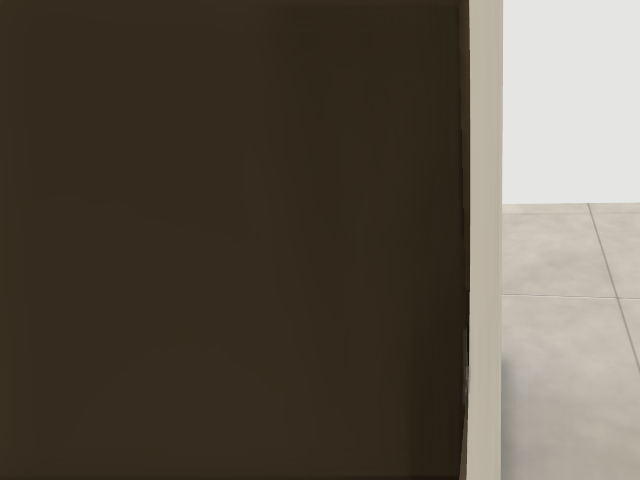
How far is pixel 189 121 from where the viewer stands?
0.158 meters

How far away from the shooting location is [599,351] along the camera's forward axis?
1488 millimetres

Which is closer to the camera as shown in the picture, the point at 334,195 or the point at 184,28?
the point at 184,28

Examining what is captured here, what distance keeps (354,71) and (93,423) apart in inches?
10.21

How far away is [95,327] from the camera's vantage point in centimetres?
12.2

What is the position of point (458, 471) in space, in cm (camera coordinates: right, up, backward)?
(27.6, -46.1, -116.6)

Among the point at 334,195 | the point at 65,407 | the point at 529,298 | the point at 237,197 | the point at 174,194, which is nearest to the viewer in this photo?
the point at 65,407

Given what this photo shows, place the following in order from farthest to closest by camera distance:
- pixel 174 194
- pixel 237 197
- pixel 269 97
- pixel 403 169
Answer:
1. pixel 403 169
2. pixel 269 97
3. pixel 237 197
4. pixel 174 194

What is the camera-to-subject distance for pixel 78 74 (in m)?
0.117

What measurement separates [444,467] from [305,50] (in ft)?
2.557

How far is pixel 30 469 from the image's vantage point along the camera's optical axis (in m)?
0.106

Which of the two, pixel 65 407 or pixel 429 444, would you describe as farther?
pixel 429 444

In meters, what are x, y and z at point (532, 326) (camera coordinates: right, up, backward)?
(0.588, -0.239, -1.618)

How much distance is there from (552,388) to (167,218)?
142.1 centimetres

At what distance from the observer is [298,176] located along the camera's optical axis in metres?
0.243

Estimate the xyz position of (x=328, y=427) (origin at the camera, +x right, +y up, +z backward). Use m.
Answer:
(0.004, -0.092, -0.287)

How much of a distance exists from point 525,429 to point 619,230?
107.0cm

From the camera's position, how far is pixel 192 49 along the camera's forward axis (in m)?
0.160

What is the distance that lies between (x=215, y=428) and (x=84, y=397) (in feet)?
0.203

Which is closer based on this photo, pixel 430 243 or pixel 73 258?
pixel 73 258

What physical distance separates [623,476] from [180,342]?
1.254 m

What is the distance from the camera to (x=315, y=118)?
265mm

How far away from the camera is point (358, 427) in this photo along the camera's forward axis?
348 mm
